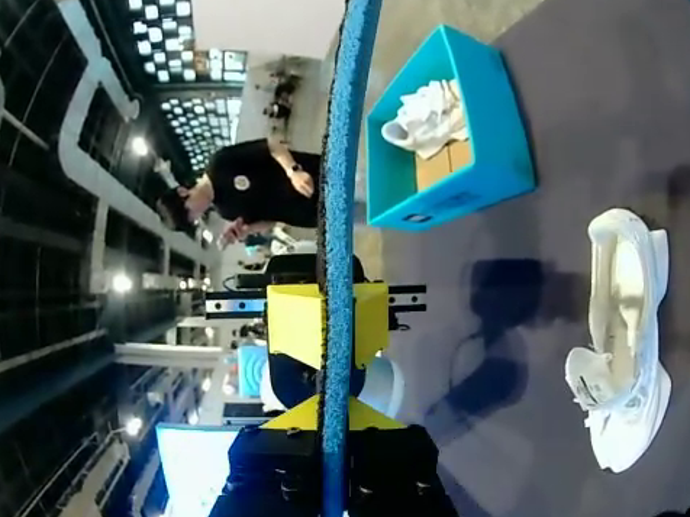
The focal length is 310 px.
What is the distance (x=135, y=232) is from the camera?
20.208 feet

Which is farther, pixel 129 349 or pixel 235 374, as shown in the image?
pixel 129 349

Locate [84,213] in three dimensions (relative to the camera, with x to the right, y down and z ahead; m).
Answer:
(-5.200, -1.057, 4.447)

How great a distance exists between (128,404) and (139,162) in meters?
5.899

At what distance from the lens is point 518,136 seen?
0.402 m

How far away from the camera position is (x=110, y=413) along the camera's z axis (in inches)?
178.28

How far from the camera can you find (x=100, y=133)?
457.1 centimetres

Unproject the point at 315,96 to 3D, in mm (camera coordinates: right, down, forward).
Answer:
(-542, -3141, 5274)

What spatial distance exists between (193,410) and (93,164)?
19.829 ft

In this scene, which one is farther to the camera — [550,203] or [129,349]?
[129,349]

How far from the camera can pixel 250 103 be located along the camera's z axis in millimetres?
6524

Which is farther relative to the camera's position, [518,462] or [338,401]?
[518,462]

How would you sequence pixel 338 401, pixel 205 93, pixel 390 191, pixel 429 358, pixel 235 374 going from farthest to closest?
pixel 205 93 > pixel 235 374 > pixel 390 191 > pixel 429 358 > pixel 338 401

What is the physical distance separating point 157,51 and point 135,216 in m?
4.022

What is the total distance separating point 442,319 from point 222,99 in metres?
7.761

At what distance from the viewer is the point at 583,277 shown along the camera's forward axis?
317mm

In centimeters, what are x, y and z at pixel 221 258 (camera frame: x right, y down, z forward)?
(-306.0, -3.8, 713.0)

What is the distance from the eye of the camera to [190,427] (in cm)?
158.1

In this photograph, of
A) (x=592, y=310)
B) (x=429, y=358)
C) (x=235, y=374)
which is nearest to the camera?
(x=592, y=310)

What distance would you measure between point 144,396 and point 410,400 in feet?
24.650

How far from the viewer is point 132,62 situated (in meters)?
4.698

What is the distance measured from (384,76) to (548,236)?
118.41 inches

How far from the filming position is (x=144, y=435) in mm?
5230
